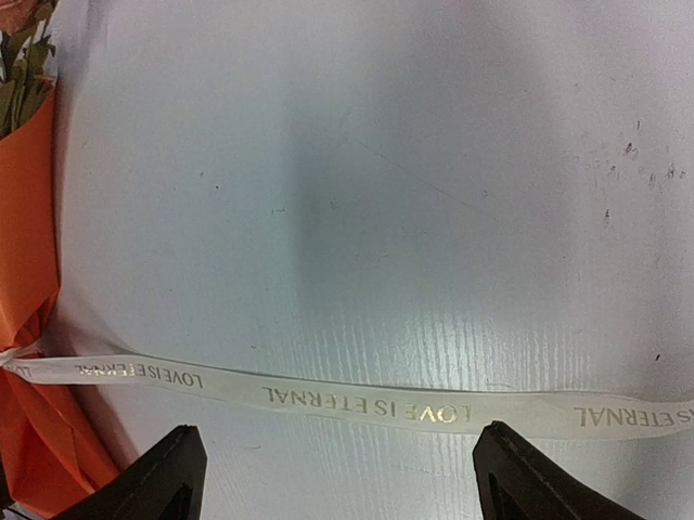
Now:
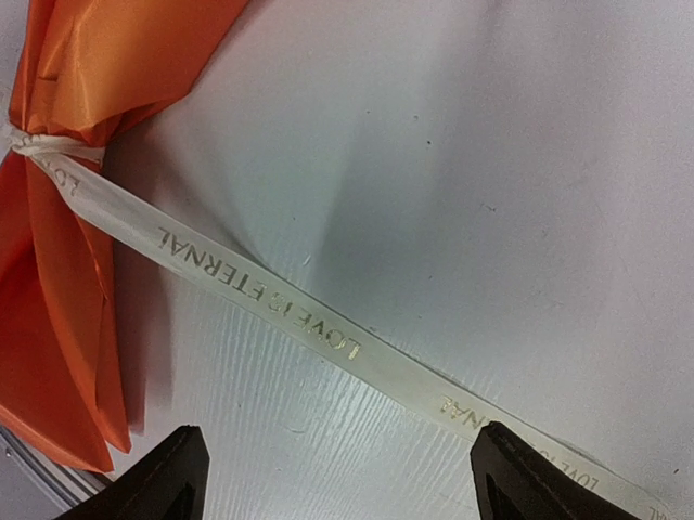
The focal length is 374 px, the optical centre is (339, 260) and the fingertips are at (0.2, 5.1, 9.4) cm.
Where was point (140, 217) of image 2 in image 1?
[63, 367]
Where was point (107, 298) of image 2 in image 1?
[74, 424]
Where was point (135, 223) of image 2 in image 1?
[64, 371]
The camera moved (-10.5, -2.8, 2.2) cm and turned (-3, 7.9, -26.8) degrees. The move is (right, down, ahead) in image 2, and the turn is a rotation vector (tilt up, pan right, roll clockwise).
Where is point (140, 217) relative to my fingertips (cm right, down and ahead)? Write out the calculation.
In image 1: (63, 367)
Lens distortion: too large to triangulate
Estimated depth ≈ 16.6 cm
Right of the camera ≈ -9.8 cm
Down from the camera ≈ -2.1 cm
Offset = (right, down, depth) - fingertips = (-9.8, -2.1, 16.6) - (0.2, 5.1, 9.4) = (-10.0, -7.2, 7.2) cm
Between the fingers? no
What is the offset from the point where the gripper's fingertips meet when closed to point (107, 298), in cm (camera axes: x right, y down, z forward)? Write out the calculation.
In image 1: (74, 424)
Lens distortion: too large to triangulate
Estimated depth ≈ 17.3 cm
Right of the camera ≈ -12.3 cm
Down from the camera ≈ 2.0 cm
Offset = (right, down, depth) - fingertips = (-12.3, 2.0, 17.3) - (0.2, 5.1, 9.4) = (-12.5, -3.1, 7.9) cm
Between the fingers? no
